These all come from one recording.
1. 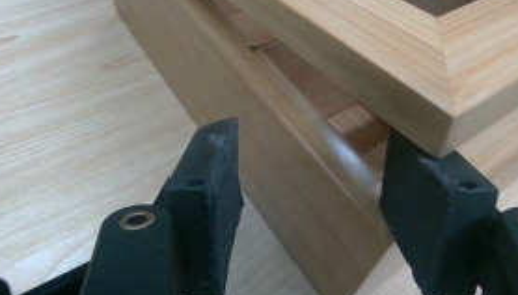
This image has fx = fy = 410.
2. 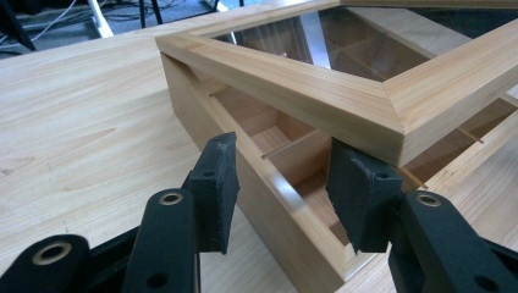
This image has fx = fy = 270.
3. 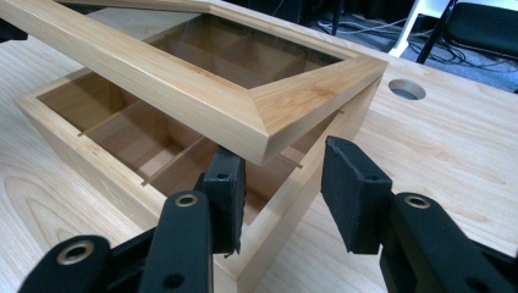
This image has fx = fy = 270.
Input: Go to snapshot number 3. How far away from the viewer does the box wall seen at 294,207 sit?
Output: about 0.167 metres
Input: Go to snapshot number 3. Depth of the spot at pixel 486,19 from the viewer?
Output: about 0.969 metres
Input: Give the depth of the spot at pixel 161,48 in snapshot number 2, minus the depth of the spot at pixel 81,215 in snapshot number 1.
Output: 0.038 metres
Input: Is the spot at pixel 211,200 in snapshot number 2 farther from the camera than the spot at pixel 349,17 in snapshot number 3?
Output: no
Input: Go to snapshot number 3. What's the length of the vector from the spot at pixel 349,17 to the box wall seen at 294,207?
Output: about 2.181 metres
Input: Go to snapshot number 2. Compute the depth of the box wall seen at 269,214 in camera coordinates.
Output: about 0.169 metres
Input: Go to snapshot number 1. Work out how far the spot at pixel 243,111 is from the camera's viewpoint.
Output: about 0.145 metres
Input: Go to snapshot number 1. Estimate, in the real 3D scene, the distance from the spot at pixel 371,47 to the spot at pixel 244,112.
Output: about 0.071 metres
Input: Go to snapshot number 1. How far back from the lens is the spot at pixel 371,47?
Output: about 0.077 metres
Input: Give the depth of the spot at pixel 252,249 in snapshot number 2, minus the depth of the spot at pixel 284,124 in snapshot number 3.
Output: 0.112 metres
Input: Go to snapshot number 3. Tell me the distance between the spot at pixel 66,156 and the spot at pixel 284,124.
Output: about 0.223 metres
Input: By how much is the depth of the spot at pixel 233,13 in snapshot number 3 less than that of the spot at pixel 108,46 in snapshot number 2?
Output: 0.052 metres
